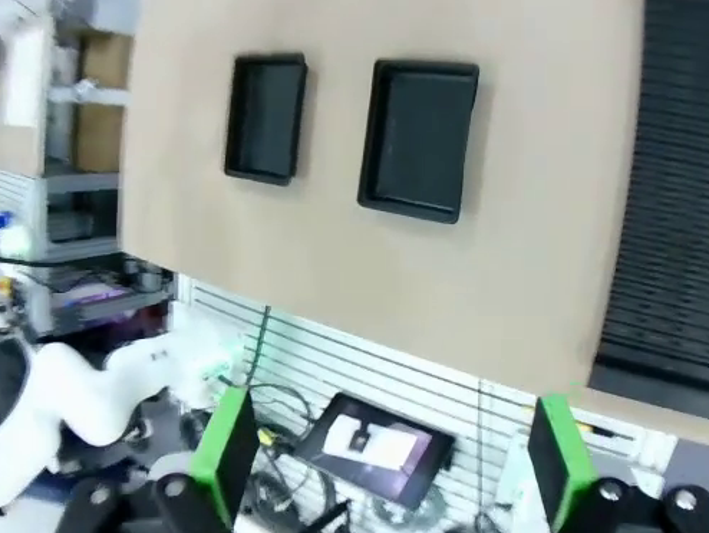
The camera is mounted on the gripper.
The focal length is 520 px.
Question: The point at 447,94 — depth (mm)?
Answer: The point at 447,94 is at a depth of 596 millimetres.

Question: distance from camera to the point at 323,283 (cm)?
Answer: The depth of the point at 323,283 is 74.6 centimetres.

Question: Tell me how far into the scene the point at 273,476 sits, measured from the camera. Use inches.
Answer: The camera is separated from the point at 273,476 by 43.4 inches.

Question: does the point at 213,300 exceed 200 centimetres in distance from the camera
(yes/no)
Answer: No

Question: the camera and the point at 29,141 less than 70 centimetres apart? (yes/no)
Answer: No

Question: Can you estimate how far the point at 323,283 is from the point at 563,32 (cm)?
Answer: The Euclidean distance from the point at 563,32 to the point at 323,283 measures 46.8 centimetres.

